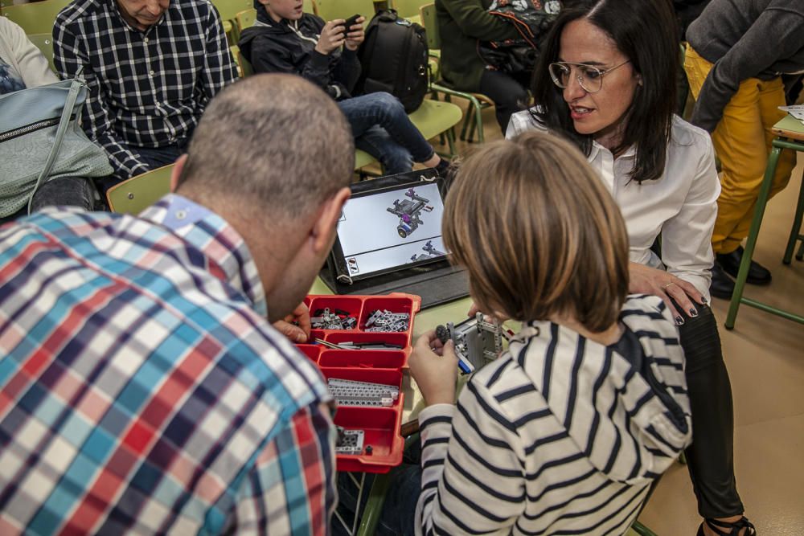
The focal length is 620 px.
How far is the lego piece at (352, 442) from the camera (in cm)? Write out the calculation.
Edge pixels: (336, 441), (364, 441)
Real size ≈ 5.2 cm
Size in pixels = 364 − 336 = 28 px
Distance = focal length × real size ÷ size in pixels = 620 × 5.2 ÷ 28 = 115.1 cm
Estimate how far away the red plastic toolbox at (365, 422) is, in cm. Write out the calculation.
Edge pixels: (361, 295), (344, 471)
Real size ≈ 37.6 cm
Size in pixels = √((361 − 344)² + (471 − 295)²) = 177 px
Distance = focal length × real size ÷ size in pixels = 620 × 37.6 ÷ 177 = 131.7 cm
